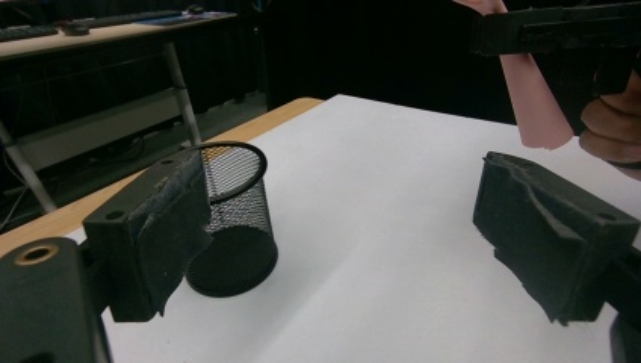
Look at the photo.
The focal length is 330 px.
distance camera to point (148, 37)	1041 mm
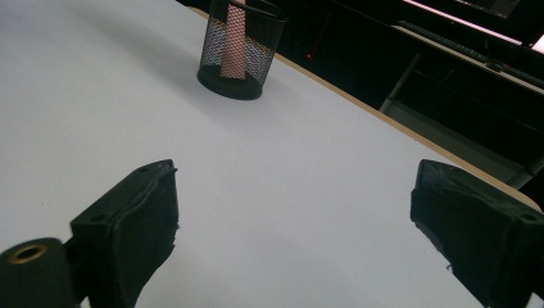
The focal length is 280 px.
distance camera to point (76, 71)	262 mm
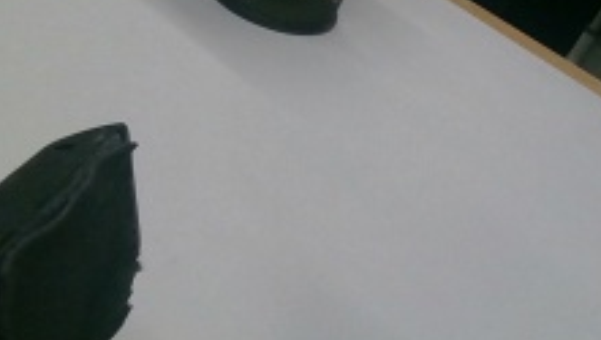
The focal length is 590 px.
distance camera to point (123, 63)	261 mm
